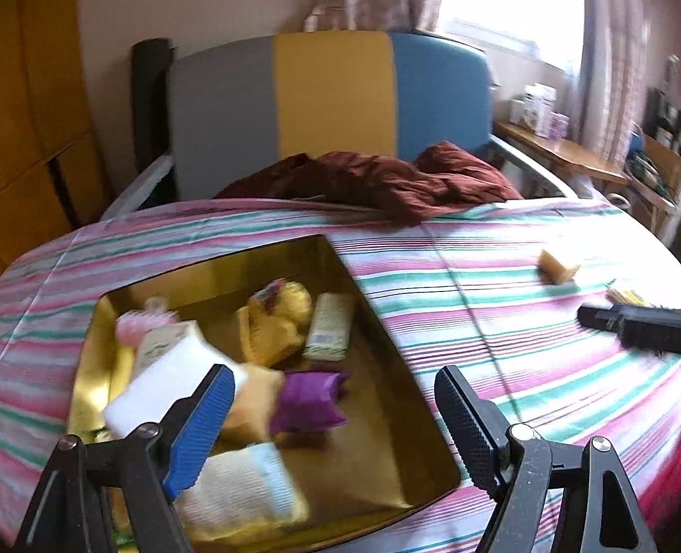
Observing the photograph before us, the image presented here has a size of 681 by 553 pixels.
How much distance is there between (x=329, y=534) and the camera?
0.157m

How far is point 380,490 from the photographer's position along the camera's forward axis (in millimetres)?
185

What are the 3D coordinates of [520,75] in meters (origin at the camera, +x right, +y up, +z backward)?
(0.892, 0.993, -1.073)

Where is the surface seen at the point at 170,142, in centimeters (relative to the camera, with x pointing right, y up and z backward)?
(-58.7, 47.0, -87.3)

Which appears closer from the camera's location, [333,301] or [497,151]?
[333,301]

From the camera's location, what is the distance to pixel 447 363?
0.267 metres

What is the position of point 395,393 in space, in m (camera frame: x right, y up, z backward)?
(0.046, -0.097, -0.238)

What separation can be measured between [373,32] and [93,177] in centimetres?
126.5

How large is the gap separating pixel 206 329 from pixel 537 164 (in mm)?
1022

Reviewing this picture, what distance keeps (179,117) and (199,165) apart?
0.193 meters

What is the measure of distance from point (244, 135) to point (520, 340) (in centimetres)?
94.0

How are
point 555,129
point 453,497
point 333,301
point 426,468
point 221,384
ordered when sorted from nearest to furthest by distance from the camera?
point 221,384 → point 453,497 → point 426,468 → point 333,301 → point 555,129

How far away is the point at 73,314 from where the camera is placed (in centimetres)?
31.7

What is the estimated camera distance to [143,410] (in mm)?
147

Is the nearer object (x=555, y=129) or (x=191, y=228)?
(x=191, y=228)

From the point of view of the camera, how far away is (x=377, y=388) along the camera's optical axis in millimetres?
252

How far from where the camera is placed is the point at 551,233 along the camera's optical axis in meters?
0.463

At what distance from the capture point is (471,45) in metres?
0.852

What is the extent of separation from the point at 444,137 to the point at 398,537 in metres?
1.079

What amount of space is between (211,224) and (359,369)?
1.147 feet

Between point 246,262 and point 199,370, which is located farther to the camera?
point 246,262

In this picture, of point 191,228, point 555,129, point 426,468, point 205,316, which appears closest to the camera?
point 426,468

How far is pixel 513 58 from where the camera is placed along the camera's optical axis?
1021 mm
